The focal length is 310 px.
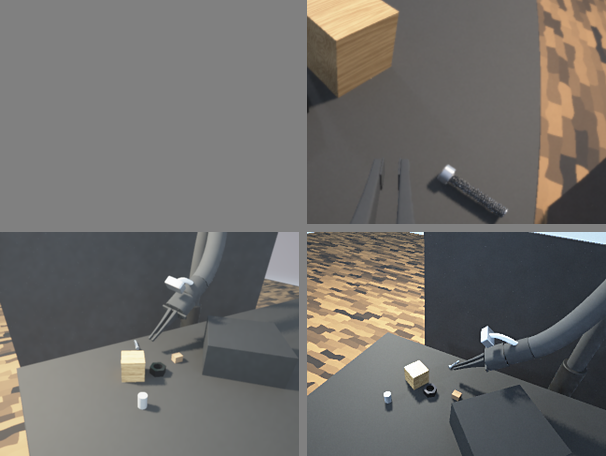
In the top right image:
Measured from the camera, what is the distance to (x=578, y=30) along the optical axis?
5.454 ft

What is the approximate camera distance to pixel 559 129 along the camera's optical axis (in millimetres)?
1128

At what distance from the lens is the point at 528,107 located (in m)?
0.273

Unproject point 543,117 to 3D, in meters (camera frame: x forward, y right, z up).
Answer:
(1.147, 0.330, -0.024)

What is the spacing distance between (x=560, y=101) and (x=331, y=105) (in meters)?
1.139

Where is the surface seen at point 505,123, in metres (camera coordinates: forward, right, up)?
(0.254, 0.040, -0.010)

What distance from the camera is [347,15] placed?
202 millimetres

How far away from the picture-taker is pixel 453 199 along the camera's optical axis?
0.200m

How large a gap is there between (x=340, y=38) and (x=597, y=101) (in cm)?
131.7

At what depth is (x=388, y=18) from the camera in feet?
0.700

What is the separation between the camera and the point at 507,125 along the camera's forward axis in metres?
0.253

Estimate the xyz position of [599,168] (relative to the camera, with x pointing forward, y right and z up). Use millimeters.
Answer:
(701, 350, -143)

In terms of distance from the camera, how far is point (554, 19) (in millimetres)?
1668

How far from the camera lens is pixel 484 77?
0.282 meters
